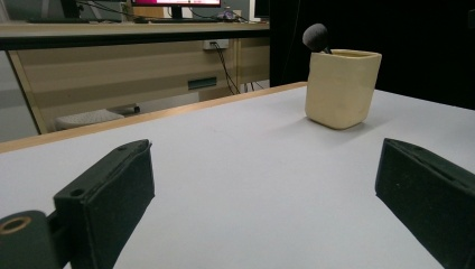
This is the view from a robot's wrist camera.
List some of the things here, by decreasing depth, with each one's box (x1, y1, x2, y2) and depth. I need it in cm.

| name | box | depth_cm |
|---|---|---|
| power outlet | [203, 39, 230, 50] | 156.3 |
| grey foam microphone | [302, 24, 332, 54] | 35.8 |
| beige ceramic cup | [305, 49, 382, 129] | 34.3 |

